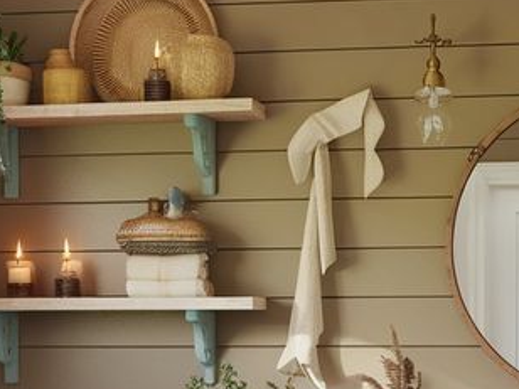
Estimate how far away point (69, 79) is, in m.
4.668
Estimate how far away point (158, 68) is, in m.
4.566
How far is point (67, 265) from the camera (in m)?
4.730
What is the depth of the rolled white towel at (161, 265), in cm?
460.5
